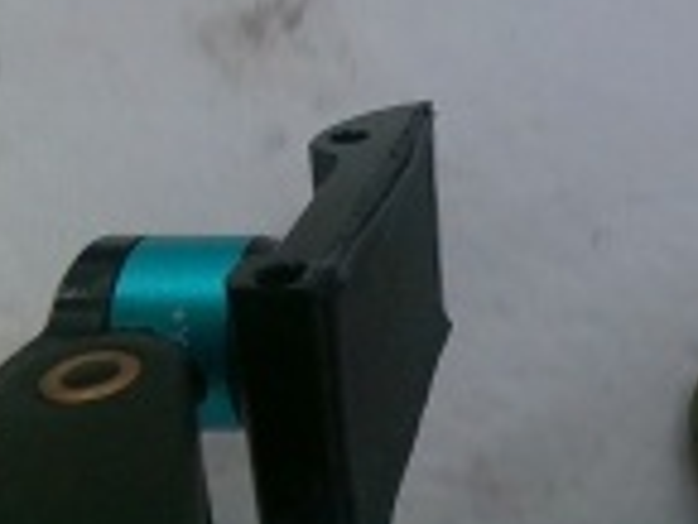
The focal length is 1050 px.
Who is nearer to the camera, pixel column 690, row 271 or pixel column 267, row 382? Pixel column 267, row 382, it seems.
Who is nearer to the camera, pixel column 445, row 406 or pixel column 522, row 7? Pixel column 445, row 406, it seems.
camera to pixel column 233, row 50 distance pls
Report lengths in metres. Roughly 0.144m.
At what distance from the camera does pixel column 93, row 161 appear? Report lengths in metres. It's 0.139m away.
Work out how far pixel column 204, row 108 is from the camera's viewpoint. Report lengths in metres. About 0.141m.
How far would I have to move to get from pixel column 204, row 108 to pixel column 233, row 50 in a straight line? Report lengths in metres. Looks like 0.009m.
